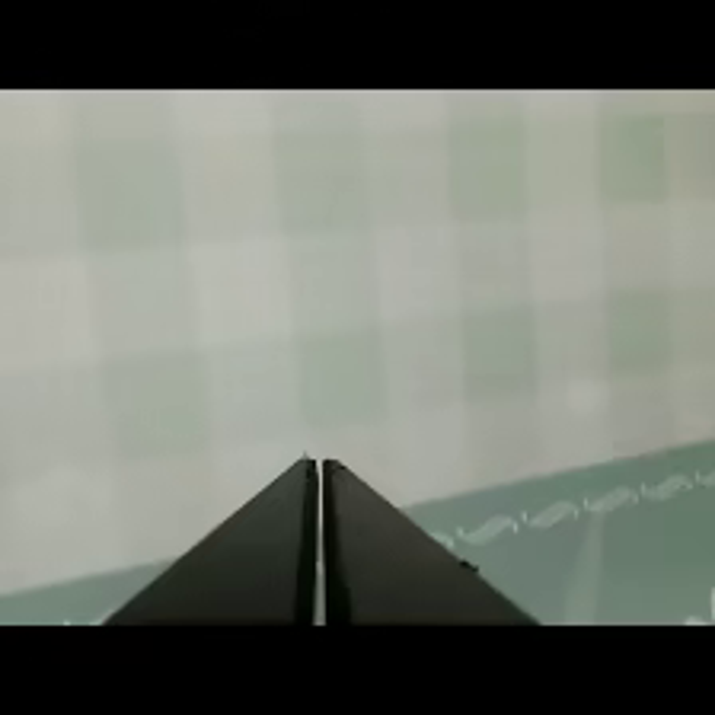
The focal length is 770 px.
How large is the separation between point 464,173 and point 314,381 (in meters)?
0.11

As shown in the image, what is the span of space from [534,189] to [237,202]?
5.36 inches

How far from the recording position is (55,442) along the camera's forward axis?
292 millimetres

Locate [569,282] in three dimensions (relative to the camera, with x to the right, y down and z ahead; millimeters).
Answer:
(110, -41, 358)

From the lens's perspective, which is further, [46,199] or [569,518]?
[569,518]

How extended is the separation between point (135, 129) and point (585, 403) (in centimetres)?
23.6

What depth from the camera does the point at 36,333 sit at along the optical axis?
11.21 inches

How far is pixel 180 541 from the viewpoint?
31.1 cm

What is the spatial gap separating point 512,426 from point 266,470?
118 millimetres

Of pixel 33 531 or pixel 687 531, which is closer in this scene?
pixel 33 531

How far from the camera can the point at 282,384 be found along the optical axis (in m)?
0.32

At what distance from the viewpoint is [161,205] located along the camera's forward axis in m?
0.29

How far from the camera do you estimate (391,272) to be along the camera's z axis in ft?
1.08

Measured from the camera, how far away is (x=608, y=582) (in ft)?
1.25

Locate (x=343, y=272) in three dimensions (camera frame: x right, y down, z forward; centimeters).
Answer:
(0.4, -4.1, 32.1)

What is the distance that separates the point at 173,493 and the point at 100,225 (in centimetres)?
10.9

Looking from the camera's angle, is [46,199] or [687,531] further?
[687,531]

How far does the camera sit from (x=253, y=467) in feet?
1.04

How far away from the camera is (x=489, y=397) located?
0.35 m

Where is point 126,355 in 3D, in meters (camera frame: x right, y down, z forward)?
(-0.080, -0.005, 0.296)

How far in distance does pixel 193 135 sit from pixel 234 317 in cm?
7.2
